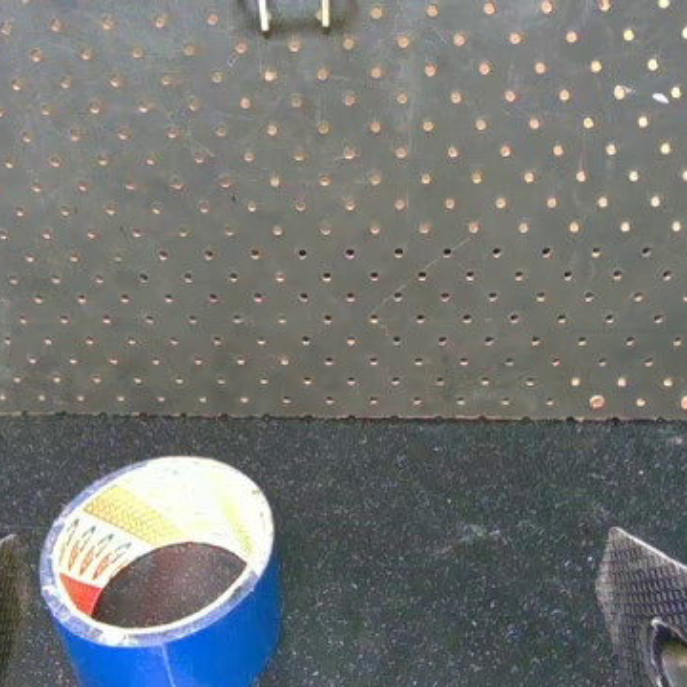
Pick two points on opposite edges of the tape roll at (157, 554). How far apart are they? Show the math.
True size ≈ 8.6 cm
Opposite edges: (41, 571), (275, 571)
Size in the image = 275 − 41 = 234 px
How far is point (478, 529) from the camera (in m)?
0.301
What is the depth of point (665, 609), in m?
0.081
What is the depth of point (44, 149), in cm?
32.4
